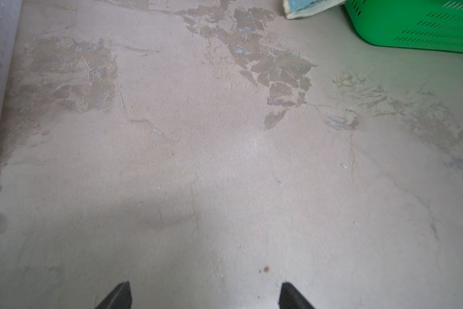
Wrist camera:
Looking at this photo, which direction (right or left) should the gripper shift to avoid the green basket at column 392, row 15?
left
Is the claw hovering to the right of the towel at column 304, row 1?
No
